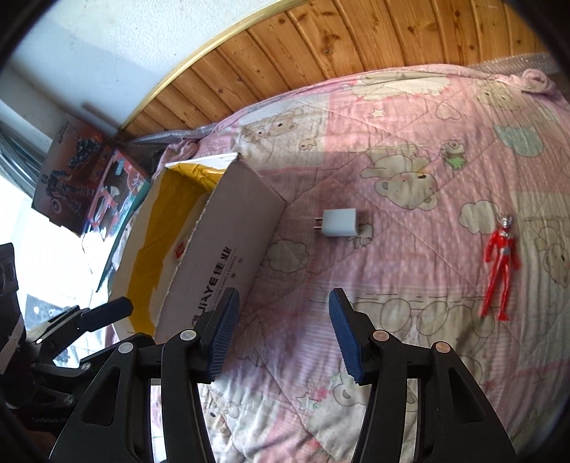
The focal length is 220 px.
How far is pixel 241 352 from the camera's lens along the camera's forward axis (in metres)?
0.27

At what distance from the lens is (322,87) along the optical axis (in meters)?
0.39

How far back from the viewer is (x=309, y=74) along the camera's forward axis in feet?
1.27

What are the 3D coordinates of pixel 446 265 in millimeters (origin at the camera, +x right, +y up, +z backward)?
(175, -31, -185)

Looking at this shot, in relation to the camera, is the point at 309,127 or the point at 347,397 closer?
the point at 347,397

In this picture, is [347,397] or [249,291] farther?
[249,291]

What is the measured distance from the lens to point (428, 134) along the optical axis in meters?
0.25

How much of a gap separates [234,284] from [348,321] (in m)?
0.21

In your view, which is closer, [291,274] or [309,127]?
[291,274]

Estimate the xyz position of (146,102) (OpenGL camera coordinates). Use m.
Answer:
(-0.425, 0.420, -0.497)

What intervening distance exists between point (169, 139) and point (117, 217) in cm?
32.2

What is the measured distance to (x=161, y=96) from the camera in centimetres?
47.8

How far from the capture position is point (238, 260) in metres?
0.27

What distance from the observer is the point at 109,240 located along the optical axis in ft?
1.94

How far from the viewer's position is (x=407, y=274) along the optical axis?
20.6 centimetres

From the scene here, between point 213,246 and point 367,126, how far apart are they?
298 mm

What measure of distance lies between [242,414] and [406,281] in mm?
272
